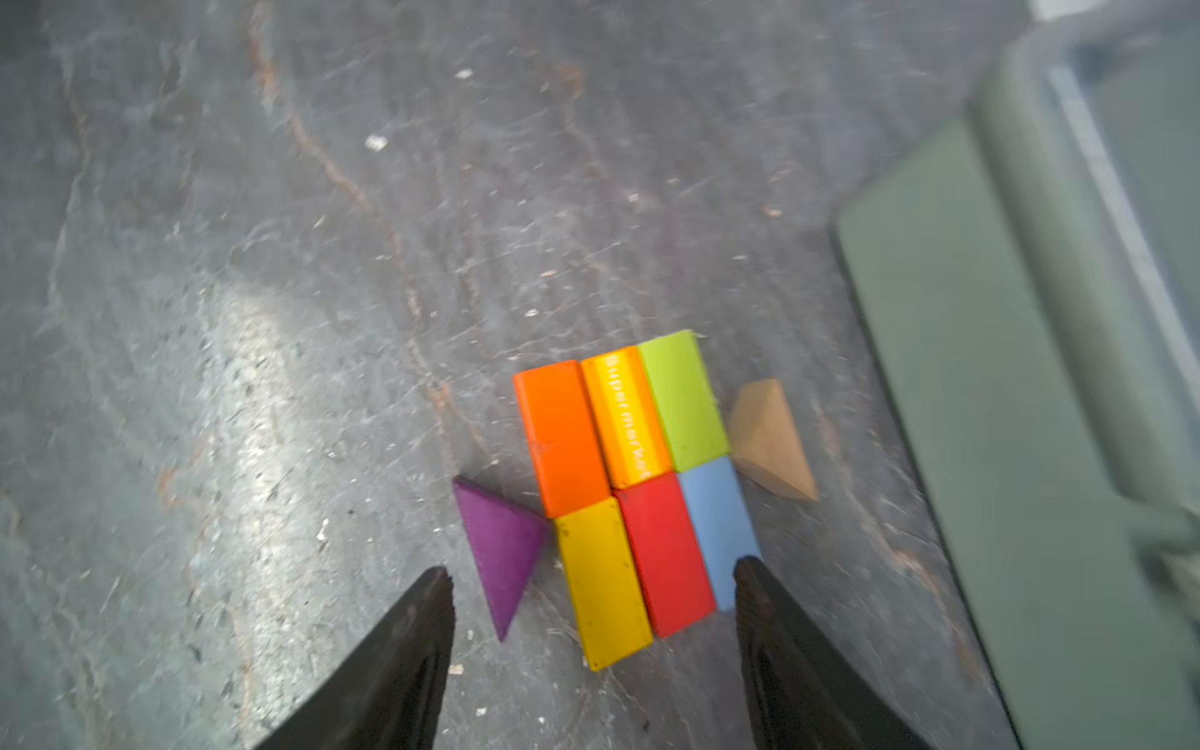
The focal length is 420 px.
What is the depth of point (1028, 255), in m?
0.18
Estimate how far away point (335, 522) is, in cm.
16.9
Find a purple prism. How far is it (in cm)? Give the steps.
Pixel: (506, 529)
Opposite edges: (475, 560), (544, 539)
Apparent size = sqrt((544 - 475)**2 + (560 - 539)**2) = 72 px
True size ~ 2.7 cm
Distance = focal length * true size / apparent size = 420 * 2.7 / 72 = 15.8 cm
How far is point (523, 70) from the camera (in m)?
0.23
